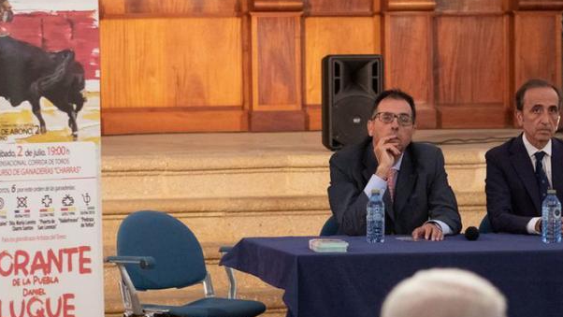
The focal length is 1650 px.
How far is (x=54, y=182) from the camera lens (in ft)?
16.8

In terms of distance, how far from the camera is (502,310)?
224 centimetres

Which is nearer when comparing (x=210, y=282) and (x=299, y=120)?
(x=210, y=282)

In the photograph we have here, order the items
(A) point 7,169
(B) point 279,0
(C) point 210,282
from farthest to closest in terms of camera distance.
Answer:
(B) point 279,0 → (C) point 210,282 → (A) point 7,169

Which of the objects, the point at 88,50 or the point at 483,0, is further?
the point at 483,0

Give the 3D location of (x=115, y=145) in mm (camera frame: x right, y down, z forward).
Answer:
(-1091, -86, 10949)

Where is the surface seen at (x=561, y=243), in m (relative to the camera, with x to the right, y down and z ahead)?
(1.00, 0.30, 5.89)

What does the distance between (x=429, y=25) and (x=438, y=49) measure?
0.65ft

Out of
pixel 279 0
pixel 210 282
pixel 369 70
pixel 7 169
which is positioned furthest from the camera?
pixel 279 0

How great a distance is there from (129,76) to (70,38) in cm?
705

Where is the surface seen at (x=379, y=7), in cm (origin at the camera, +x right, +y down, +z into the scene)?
(74, -114, 1253)

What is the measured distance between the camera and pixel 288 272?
18.7 ft

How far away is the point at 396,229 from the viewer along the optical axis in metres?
6.48

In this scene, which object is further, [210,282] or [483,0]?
[483,0]

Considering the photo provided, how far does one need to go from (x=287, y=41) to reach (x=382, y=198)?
614 cm

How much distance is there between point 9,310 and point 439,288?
10.2 ft

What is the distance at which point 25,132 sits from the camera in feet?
16.7

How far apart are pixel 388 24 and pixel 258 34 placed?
1000mm

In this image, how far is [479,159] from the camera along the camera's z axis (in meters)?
9.77

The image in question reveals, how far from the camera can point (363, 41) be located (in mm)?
12515

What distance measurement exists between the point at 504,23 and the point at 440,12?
0.51 metres

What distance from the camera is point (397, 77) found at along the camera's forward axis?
12.4m

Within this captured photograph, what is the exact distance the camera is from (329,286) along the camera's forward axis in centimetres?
565
